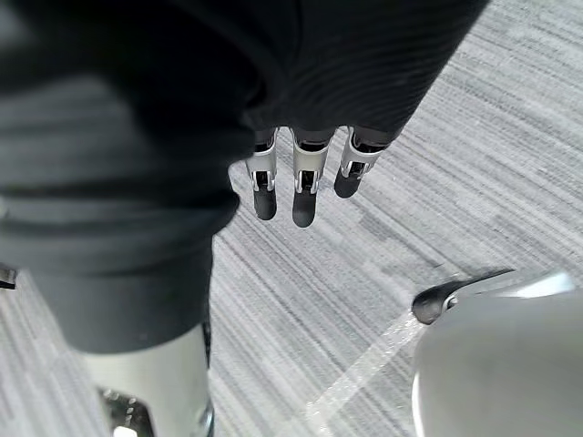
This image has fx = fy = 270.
i need the depth for the point at (440, 238)
Answer: 49.2 cm
How much more depth does the point at (405, 144) have than the point at (140, 411)?
Answer: 47.0 cm
Between the point at (442, 64) and the point at (573, 218), how far is it?
Answer: 55.0 cm
How far into the scene is the point at (470, 116), counting from the camera?
Answer: 49.6 cm
Need depth of the point at (573, 218) from the camera.
Answer: 42.4 cm
Looking at this photo, what's the depth of the point at (299, 114)?
Answer: 7.7 cm
From the camera, how far is the point at (442, 64)?
Answer: 6.7 cm
